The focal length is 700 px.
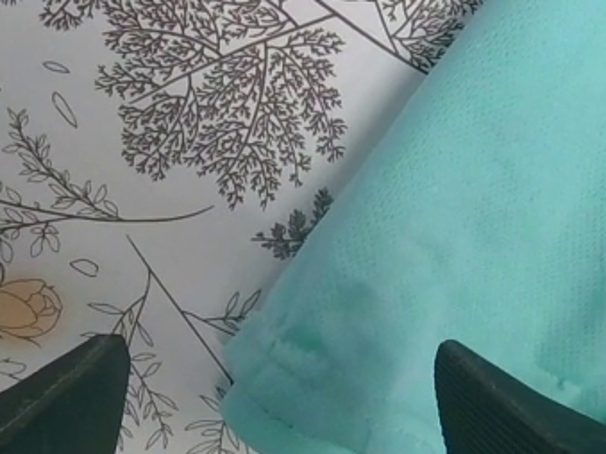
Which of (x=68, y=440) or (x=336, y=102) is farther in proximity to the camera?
(x=336, y=102)

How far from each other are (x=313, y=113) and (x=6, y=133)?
0.073m

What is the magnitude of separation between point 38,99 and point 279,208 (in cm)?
6.3

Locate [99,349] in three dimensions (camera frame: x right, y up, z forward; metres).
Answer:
(-0.039, -0.024, 0.133)

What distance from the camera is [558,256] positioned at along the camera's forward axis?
0.193 m

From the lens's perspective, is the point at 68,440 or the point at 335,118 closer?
the point at 68,440

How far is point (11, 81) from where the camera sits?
16.2 cm

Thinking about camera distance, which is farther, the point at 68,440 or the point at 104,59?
the point at 104,59

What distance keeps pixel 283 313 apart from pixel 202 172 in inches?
1.58

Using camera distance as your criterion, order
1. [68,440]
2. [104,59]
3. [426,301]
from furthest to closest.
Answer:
[426,301], [104,59], [68,440]

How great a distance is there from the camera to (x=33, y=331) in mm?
177

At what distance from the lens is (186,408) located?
18.8 centimetres

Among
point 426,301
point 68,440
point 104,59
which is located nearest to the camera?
point 68,440

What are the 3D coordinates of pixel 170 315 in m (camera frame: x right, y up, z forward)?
(-0.035, -0.023, 0.181)

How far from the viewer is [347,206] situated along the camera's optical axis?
17.5 cm

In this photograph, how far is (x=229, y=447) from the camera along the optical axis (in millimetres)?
193

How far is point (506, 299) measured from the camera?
19.4cm

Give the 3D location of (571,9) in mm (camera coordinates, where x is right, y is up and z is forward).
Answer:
(66, 53, 177)

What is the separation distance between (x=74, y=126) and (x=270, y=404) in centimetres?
8.4

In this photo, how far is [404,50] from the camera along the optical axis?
17.3 cm

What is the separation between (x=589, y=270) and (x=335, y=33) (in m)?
0.096

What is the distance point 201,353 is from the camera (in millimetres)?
185
